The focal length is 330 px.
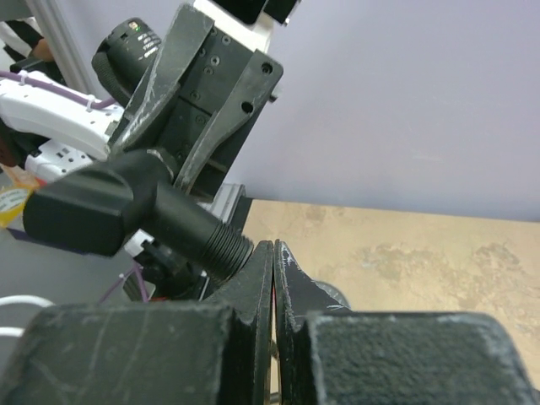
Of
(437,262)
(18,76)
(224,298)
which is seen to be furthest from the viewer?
(437,262)

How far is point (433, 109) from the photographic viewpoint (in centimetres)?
59.4

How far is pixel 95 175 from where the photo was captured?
0.092 meters

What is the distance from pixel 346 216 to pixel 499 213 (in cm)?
33.8

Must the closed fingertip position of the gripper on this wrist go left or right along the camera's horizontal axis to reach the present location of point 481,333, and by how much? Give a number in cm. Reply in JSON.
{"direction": "right", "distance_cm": 2.1}

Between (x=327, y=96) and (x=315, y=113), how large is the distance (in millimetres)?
42

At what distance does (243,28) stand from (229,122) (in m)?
0.085

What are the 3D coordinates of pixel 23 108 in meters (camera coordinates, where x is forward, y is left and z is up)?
(0.365, 0.282, 0.110)

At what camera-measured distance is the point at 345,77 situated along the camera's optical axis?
0.585 meters

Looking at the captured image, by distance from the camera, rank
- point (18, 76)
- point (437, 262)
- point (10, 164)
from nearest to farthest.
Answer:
point (18, 76) → point (10, 164) → point (437, 262)

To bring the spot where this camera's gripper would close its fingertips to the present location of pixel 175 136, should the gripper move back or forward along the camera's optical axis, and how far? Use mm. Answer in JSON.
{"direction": "forward", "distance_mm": 60}

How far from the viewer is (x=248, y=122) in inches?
7.95

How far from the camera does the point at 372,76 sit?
0.575m

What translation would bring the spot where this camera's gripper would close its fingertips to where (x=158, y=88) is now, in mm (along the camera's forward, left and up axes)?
(16, 58, 78)

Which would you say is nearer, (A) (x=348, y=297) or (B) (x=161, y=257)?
(B) (x=161, y=257)

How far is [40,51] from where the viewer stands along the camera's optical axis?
1364 mm

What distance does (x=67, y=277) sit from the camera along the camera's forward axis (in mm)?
636

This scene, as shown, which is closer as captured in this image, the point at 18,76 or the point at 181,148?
the point at 181,148

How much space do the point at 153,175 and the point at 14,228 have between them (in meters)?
0.769

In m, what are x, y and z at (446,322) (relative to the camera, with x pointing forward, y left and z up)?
(0.032, -0.017, -0.011)

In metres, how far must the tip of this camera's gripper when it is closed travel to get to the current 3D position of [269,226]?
0.567

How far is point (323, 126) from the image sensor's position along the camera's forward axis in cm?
66.0

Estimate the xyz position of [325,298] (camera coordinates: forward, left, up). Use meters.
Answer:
(0.082, -0.012, -0.022)

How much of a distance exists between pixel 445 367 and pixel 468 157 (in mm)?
722

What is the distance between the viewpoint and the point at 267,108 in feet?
2.148

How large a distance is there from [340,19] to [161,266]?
0.474m

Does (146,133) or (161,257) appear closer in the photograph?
(146,133)
